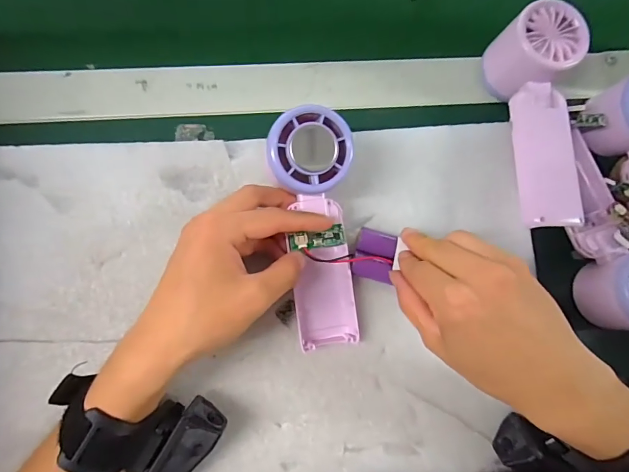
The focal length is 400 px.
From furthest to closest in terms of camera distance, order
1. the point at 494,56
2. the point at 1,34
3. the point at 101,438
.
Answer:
1. the point at 1,34
2. the point at 494,56
3. the point at 101,438

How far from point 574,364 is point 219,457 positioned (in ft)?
0.764

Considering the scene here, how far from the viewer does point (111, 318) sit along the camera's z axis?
28.2 centimetres

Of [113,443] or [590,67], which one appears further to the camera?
[590,67]

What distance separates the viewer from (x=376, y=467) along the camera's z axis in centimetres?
27.6

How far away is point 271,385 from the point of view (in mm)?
286

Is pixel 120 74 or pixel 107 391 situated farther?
pixel 120 74

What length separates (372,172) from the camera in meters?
0.311

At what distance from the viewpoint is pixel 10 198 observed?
0.939 feet

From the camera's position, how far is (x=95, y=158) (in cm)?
29.3

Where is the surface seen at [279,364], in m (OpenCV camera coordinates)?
(-0.026, 0.094, 0.290)

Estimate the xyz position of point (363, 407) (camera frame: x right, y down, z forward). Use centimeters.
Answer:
(3.6, 12.5, 28.6)

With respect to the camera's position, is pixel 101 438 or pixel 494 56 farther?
pixel 494 56

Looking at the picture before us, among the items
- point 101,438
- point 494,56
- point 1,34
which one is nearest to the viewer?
point 101,438

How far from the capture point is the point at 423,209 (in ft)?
1.027

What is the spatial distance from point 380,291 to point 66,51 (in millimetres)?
499

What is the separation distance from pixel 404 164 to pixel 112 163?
22.3 centimetres

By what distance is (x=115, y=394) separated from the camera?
0.716ft

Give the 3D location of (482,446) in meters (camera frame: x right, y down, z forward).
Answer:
(0.124, 0.156, 0.293)

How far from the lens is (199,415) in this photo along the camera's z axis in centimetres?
24.9

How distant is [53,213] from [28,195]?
23 millimetres

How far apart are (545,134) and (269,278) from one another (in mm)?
232

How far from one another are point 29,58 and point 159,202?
1.095 feet
